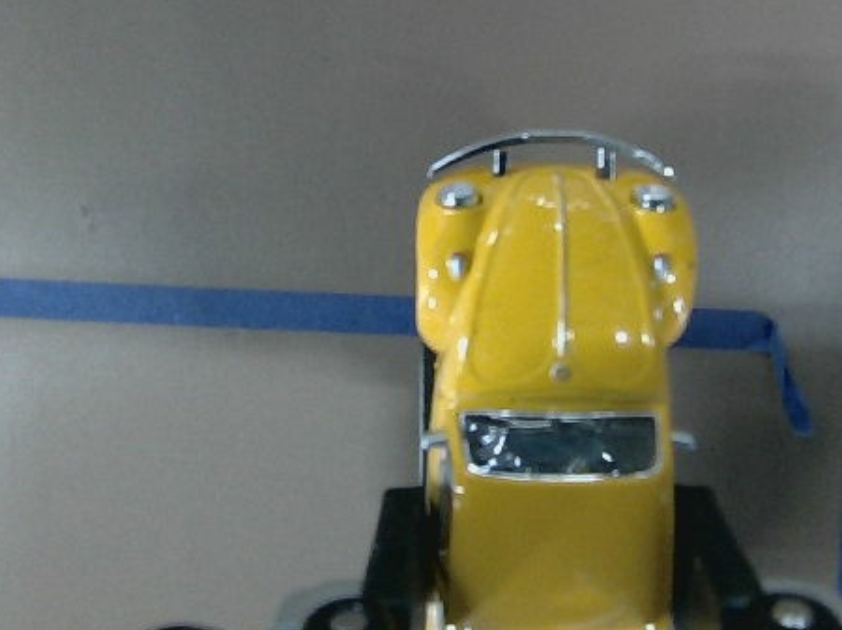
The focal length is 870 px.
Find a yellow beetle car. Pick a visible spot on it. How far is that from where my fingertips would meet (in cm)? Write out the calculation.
Where the fingertips would meet: pixel (554, 531), depth ≈ 16.0 cm
Yellow beetle car: pixel (554, 268), depth ≈ 13.3 cm
Forward = object depth − fingertip depth = 13.3 − 16.0 = -2.7 cm
Right of the fingertips ≈ -0.2 cm
Down from the fingertips ≈ -5.0 cm
Distance = √(forward² + right² + down²) = √((-2.7)² + (-0.2)² + (-5.0)²) = 5.7 cm
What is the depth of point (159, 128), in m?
0.22
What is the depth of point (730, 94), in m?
0.21
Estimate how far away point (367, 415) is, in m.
0.22
